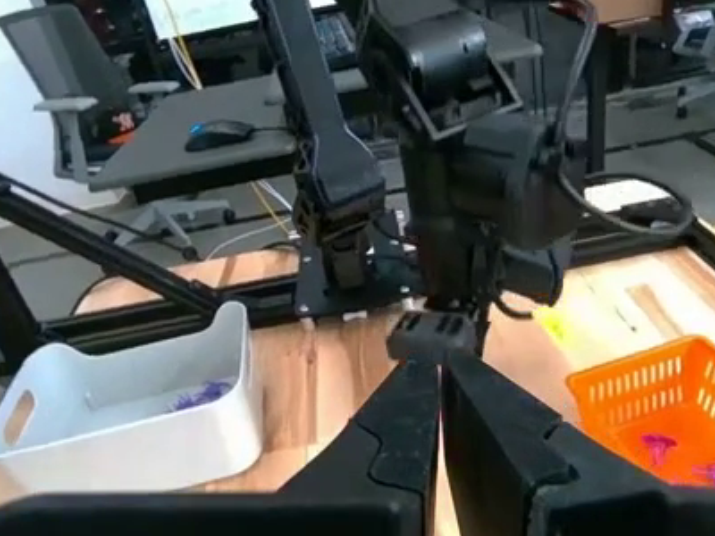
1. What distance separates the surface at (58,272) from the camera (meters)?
2.774 m.
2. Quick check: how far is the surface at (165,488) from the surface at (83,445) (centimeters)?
7.5 cm.
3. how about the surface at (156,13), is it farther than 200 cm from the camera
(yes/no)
Yes.
